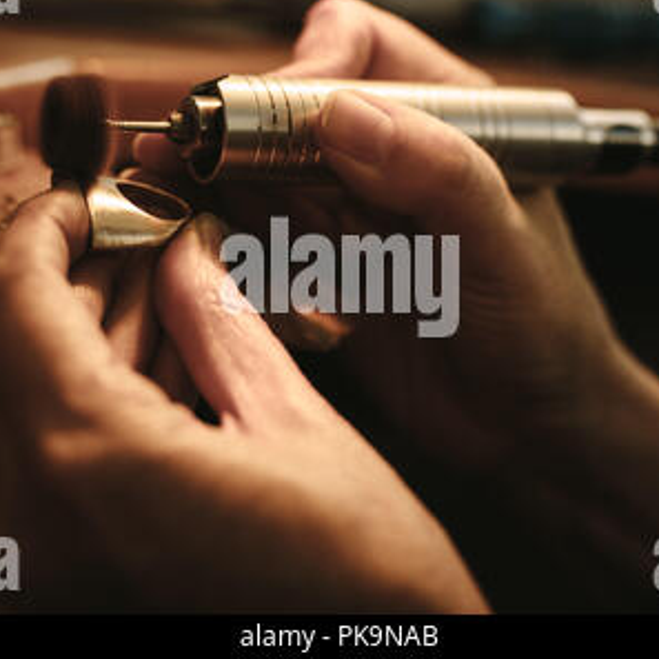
1. How much is the width of the knurled metal grip? Report lengths in m. Just the number.
0.027
2. wondering how long the knurled metal grip is
Report lengths in m. Just the number.
0.098
3. how far away is the knurled metal grip from the camera in this shot
Report lengths in m. Just the number.
0.322
